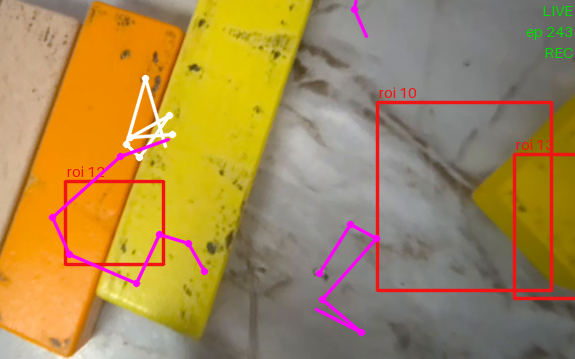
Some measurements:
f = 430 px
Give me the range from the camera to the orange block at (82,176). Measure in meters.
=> 0.111
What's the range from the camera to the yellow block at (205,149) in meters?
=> 0.112
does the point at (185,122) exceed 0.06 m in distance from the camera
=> Yep
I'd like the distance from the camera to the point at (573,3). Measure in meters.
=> 0.133
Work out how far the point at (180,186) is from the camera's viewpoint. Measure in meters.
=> 0.111
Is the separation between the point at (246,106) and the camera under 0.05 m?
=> Nope
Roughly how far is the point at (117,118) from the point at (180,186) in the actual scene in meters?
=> 0.025
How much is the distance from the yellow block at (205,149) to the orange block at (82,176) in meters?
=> 0.035
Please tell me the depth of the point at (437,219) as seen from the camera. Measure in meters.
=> 0.128
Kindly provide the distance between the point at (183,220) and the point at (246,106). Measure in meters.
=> 0.032
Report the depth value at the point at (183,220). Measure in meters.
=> 0.111
